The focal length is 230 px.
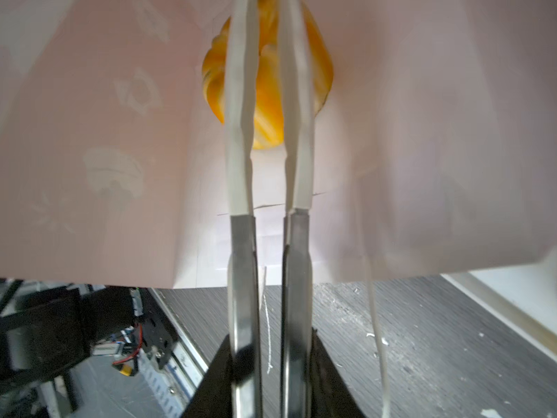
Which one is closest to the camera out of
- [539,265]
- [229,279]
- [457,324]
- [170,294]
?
[229,279]

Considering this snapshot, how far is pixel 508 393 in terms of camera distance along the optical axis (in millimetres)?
152

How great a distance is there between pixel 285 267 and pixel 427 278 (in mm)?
145

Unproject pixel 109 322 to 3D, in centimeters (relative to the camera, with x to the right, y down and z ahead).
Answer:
(-22.3, 14.0, 30.2)

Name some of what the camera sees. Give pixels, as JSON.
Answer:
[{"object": "ridged bun", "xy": [320, 72]}]

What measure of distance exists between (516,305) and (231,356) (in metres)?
0.175

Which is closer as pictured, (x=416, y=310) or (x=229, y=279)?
(x=229, y=279)

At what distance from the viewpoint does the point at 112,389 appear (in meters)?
0.404

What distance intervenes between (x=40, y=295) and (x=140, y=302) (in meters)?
0.116

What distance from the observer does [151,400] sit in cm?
34.6

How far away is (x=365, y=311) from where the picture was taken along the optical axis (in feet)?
0.632

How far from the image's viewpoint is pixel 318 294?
0.696 ft

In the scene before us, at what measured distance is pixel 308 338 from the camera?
0.246 feet

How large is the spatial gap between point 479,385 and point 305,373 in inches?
6.54

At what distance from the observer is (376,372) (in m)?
0.191

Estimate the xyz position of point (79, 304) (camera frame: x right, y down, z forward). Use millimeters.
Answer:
(-236, 106, 271)

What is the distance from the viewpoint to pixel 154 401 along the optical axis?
0.342 m

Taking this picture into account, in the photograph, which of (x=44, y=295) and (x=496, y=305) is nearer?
(x=496, y=305)
